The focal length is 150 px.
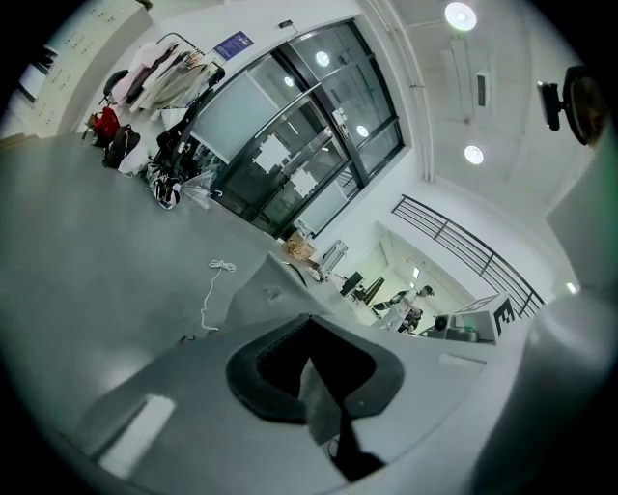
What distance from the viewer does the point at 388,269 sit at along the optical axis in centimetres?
811.1

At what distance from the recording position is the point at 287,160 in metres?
2.494

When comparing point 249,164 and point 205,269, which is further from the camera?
point 249,164

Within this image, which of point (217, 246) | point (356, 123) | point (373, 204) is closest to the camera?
point (217, 246)

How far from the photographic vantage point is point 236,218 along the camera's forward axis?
2477 millimetres

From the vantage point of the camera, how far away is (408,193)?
14.047ft

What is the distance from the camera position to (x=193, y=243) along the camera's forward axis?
3.854 ft

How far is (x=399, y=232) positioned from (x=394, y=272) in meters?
5.088

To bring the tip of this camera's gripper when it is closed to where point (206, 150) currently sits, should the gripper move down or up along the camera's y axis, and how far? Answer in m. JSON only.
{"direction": "up", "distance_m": 1.578}

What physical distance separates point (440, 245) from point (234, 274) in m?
4.674

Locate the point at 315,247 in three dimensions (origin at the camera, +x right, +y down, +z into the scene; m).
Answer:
(0.183, 0.042, 3.539)

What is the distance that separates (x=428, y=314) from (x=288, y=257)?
684.1 cm

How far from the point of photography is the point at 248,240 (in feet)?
7.276

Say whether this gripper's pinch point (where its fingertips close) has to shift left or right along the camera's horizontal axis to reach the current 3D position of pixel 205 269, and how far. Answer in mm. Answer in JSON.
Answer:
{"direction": "left", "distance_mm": 873}

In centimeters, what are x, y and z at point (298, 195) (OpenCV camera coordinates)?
(-19.3, -107.4, 305.3)

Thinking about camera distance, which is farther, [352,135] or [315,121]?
[352,135]

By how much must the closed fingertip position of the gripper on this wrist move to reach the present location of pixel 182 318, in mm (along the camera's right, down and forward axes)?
(-734, 371, 522)

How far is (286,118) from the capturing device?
202.4 cm

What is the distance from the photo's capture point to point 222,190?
2.270 m

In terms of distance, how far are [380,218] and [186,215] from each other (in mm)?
4856

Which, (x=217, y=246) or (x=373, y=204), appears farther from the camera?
(x=373, y=204)

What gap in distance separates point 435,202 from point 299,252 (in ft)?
14.824

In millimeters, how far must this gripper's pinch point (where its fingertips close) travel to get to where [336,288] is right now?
4283

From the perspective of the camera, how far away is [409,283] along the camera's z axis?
279.76 inches

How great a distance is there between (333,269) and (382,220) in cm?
229.8

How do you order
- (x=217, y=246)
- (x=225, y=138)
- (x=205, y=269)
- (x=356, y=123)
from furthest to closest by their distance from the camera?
(x=356, y=123)
(x=225, y=138)
(x=217, y=246)
(x=205, y=269)

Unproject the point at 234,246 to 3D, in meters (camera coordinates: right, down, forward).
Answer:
(-0.937, 0.010, 1.739)
